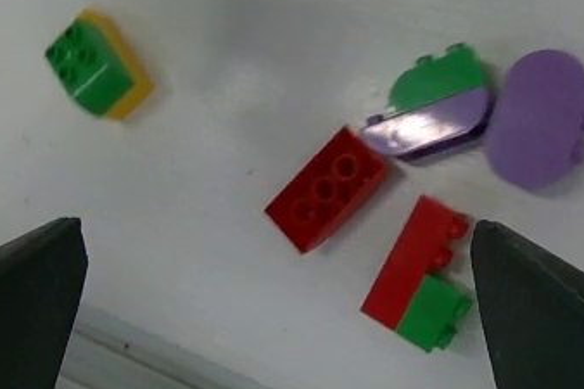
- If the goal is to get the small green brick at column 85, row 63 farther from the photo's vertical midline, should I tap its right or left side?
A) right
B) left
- A
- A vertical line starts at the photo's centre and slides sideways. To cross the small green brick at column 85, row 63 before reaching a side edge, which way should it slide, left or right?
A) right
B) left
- B
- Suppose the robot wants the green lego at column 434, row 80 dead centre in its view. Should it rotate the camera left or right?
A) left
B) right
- B
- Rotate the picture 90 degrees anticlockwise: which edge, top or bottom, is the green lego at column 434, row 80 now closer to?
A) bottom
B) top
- B
